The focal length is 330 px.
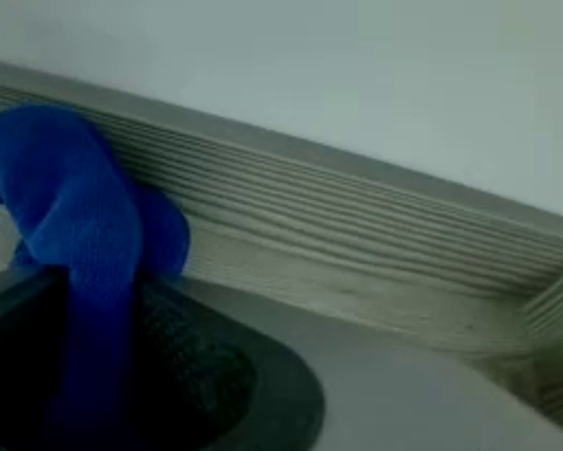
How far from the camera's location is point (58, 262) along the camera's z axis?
8.6 centimetres

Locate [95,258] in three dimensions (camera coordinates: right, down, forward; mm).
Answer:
(-52, 12, 90)

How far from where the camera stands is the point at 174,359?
9.1 centimetres

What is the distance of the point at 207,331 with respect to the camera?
79 mm

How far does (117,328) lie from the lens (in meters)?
0.09

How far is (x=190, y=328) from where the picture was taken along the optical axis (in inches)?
3.25

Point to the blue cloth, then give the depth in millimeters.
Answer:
[71, 196], 90 millimeters

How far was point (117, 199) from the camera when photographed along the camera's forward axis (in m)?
0.10

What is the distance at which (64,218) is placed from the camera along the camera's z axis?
8.8 cm

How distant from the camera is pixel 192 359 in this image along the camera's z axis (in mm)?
85

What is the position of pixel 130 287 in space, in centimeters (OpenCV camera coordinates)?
(-4.2, 2.0, 9.6)
